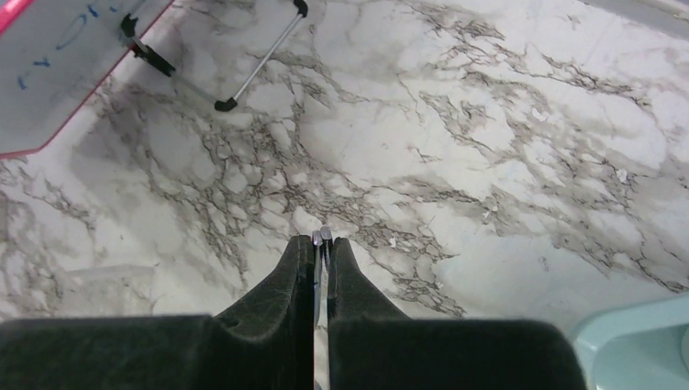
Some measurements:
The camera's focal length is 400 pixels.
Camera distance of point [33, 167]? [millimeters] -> 471 mm.
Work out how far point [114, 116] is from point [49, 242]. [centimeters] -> 16.1 cm.
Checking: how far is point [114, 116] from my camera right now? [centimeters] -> 46.8 cm.
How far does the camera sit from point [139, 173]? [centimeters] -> 43.9 cm.
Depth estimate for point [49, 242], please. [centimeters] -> 43.7 cm.
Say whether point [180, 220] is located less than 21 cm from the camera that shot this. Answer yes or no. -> No.
